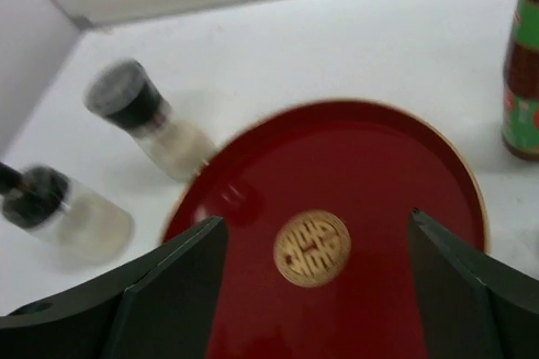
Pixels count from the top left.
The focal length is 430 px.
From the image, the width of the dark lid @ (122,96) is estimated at 6.4 centimetres.
